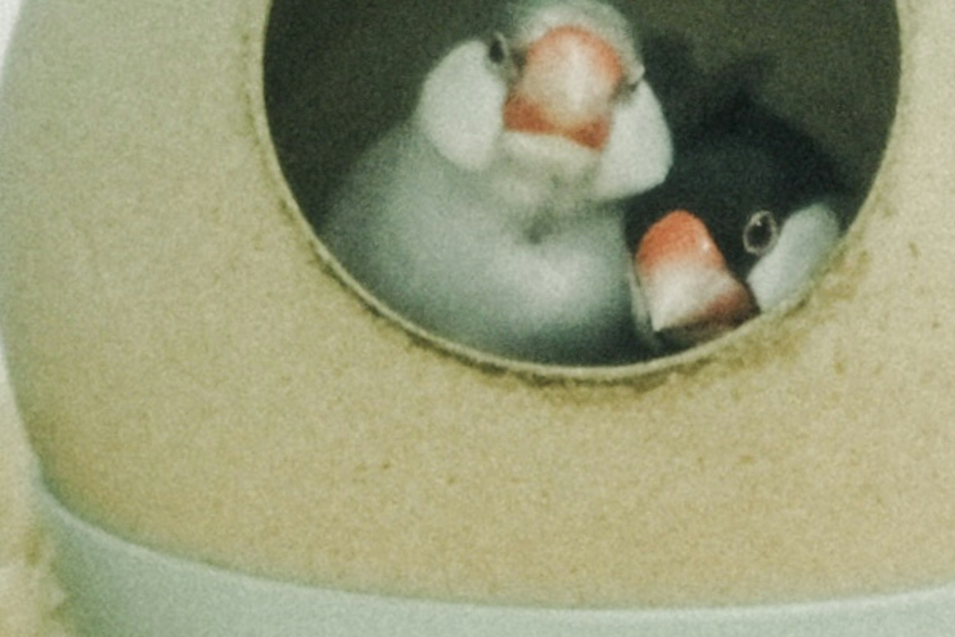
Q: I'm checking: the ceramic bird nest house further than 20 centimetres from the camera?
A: Yes.
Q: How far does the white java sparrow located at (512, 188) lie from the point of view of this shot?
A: 44.6 centimetres.
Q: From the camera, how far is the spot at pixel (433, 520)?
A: 41.8 centimetres.
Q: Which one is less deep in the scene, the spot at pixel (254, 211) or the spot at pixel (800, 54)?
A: The spot at pixel (254, 211).
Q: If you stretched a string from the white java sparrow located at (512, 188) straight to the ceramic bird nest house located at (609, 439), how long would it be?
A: 4.5 centimetres.
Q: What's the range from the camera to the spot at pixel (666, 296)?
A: 43.6 centimetres.
